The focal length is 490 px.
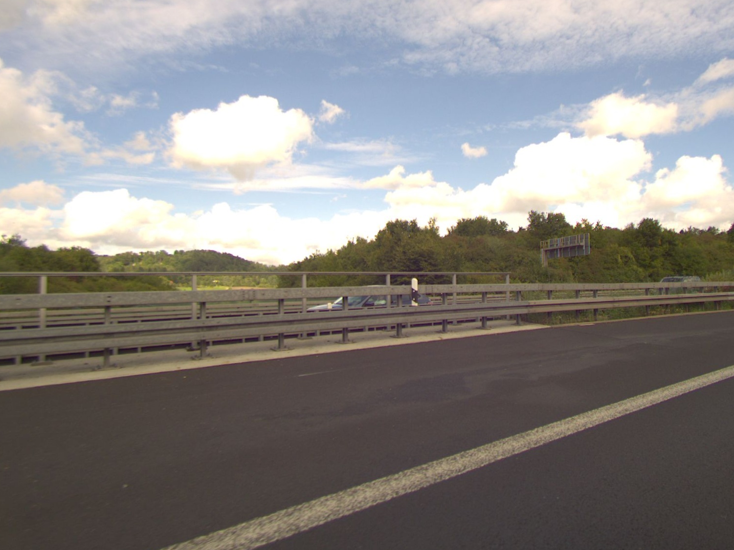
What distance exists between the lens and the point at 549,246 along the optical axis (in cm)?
6303

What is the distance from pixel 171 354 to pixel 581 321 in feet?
33.6

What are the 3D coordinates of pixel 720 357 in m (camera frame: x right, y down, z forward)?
(5.85, 1.32, 7.66)

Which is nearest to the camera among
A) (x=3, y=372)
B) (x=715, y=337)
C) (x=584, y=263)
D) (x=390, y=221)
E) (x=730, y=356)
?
(x=3, y=372)

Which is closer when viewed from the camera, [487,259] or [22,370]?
[22,370]

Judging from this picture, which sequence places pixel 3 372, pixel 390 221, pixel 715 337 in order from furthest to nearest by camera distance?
1. pixel 390 221
2. pixel 715 337
3. pixel 3 372

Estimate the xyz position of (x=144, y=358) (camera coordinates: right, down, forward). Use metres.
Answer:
(-3.45, 1.25, 7.87)

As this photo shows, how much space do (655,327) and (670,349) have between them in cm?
355

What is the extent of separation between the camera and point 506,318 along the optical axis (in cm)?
1358

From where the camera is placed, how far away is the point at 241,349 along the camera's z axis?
859cm

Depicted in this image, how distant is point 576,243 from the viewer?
5834cm

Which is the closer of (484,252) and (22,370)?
(22,370)

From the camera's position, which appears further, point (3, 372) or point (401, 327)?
point (401, 327)

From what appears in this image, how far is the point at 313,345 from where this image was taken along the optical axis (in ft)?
29.3

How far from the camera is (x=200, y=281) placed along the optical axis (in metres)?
8.95

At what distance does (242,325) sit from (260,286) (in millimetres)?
712

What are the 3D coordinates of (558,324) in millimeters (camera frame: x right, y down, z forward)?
(5033, 1239, 12429)

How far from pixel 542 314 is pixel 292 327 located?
771 centimetres

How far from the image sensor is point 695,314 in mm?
15412

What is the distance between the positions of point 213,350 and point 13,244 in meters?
87.4

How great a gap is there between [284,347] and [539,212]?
76.1 meters

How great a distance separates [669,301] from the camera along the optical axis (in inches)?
620

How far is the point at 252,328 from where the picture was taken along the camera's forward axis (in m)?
7.98
